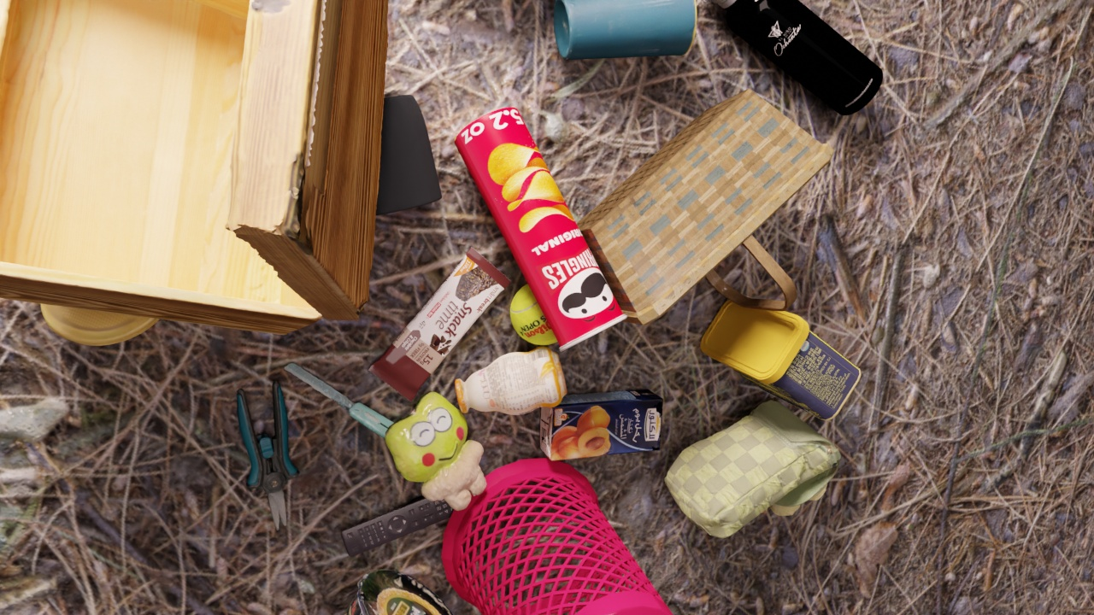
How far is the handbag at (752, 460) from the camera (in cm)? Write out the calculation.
Opposite edges: (683, 514), (819, 433)
True size parallel to the image plane ≈ 17.9 cm
Apparent size = sqrt((819 - 683)^2 + (514 - 433)^2) = 158 px
Focal length ≈ 780 px
Distance from the camera = focal length * true size / apparent size = 780 * 17.9 / 158 = 88.4 cm
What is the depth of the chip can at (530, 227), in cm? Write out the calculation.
Opposite edges: (481, 117), (595, 335)
True size parallel to the image plane ≈ 22.8 cm
Apparent size = sqrt((595 - 481)^2 + (335 - 117)^2) = 246 px
Distance from the camera = focal length * true size / apparent size = 780 * 22.8 / 246 = 72.3 cm
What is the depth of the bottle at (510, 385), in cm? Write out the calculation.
Opposite edges: (455, 395), (563, 374)
True size parallel to the image plane ≈ 11.1 cm
Apparent size = sqrt((563 - 455)^2 + (395 - 374)^2) = 110 px
Distance from the camera = focal length * true size / apparent size = 780 * 11.1 / 110 = 78.7 cm
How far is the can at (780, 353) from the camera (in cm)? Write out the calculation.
Opposite edges: (716, 313), (851, 392)
True size parallel to the image plane ≈ 16.8 cm
Apparent size = sqrt((851 - 716)^2 + (392 - 313)^2) = 156 px
Distance from the camera = focal length * true size / apparent size = 780 * 16.8 / 156 = 84.0 cm
